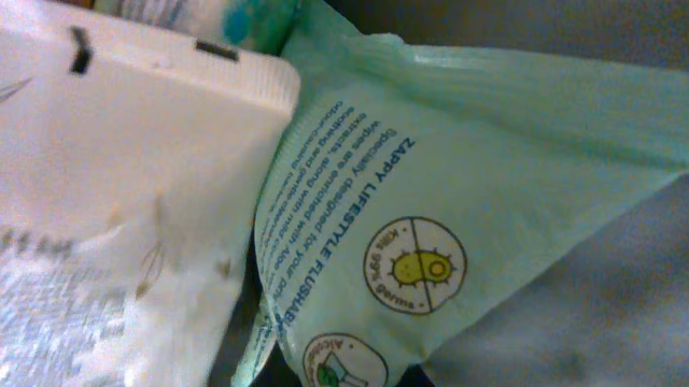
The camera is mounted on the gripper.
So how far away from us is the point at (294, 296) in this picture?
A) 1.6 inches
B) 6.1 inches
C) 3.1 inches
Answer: C) 3.1 inches
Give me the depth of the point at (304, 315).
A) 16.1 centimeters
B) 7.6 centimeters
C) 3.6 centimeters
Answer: B) 7.6 centimeters
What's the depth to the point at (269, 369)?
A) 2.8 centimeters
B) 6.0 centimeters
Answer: B) 6.0 centimeters
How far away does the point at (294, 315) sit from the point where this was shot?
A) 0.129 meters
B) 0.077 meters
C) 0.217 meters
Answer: B) 0.077 meters
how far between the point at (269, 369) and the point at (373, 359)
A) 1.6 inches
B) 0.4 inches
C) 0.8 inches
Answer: C) 0.8 inches
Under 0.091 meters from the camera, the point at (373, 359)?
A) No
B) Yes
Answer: B) Yes
